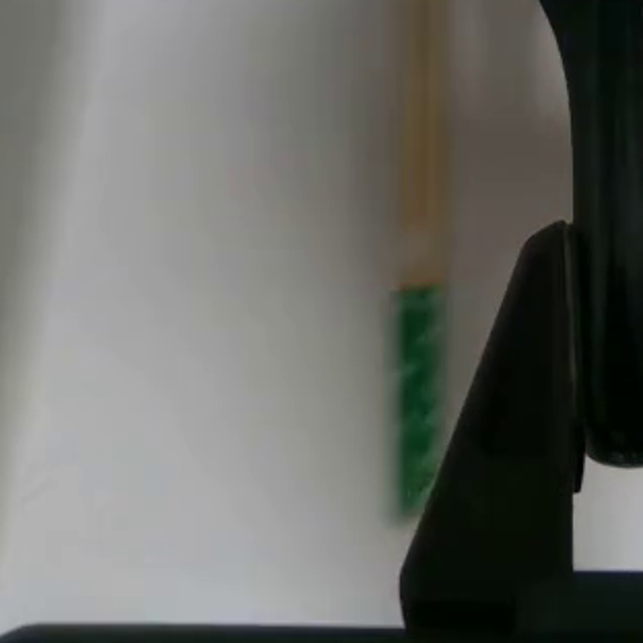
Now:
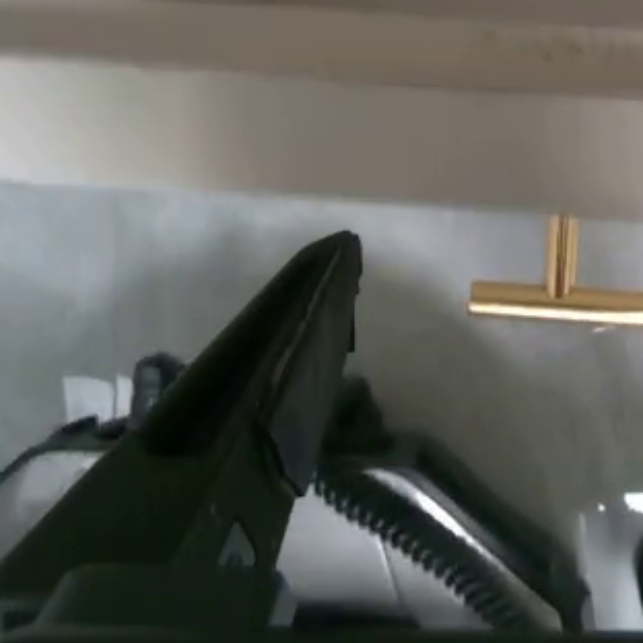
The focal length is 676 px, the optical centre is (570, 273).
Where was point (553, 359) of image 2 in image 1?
out of view
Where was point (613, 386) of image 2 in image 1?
out of view
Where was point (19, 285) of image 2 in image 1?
out of view
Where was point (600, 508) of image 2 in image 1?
out of view
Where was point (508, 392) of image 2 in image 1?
out of view
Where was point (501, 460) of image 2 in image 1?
out of view
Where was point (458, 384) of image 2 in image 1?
out of view
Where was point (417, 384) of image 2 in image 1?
out of view
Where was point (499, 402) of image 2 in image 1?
out of view
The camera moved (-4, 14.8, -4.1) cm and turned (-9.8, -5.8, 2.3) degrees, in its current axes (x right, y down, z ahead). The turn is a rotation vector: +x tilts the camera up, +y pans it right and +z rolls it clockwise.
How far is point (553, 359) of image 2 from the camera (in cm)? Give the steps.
Match in image 1: out of view, so can't triangulate
Estimated depth: about 63.9 cm
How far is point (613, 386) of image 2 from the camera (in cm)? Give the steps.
Match in image 1: out of view, so can't triangulate
Estimated depth: about 63.9 cm
